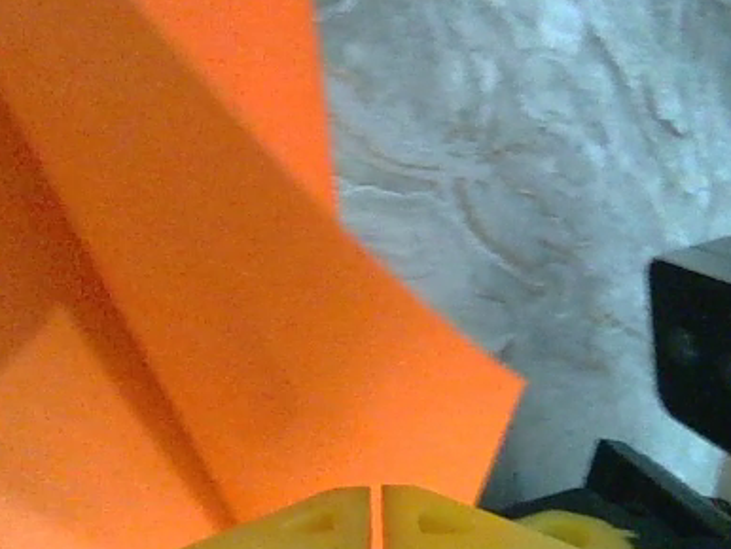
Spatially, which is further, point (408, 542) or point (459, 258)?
point (459, 258)

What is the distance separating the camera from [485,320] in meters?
0.187

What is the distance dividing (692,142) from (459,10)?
0.147 m

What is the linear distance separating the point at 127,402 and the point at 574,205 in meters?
0.143

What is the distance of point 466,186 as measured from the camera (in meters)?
0.175

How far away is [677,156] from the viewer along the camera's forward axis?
26.4cm

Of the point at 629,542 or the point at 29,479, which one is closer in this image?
the point at 29,479

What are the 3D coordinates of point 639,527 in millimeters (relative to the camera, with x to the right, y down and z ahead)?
(63, 58, 173)

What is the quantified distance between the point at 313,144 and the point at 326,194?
0.033 feet

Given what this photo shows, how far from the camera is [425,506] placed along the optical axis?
8.3 cm

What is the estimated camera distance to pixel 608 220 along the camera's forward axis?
0.756 feet

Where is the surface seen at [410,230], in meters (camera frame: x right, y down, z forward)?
(0.010, -0.010, 0.161)

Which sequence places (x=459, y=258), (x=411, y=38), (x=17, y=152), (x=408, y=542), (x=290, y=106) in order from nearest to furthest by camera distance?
(x=408, y=542) → (x=17, y=152) → (x=290, y=106) → (x=411, y=38) → (x=459, y=258)

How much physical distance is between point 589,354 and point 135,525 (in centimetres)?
15.5

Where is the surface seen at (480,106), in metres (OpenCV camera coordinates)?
(0.027, -0.040, 0.175)

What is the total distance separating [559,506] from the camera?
0.585ft

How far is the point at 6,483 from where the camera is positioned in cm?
10.4

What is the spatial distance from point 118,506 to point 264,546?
5.3 cm

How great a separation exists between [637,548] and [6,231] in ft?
0.461

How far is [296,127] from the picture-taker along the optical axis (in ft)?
0.438

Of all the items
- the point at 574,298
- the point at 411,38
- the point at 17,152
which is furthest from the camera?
the point at 574,298

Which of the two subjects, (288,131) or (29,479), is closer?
(29,479)

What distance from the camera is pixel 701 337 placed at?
0.546 feet
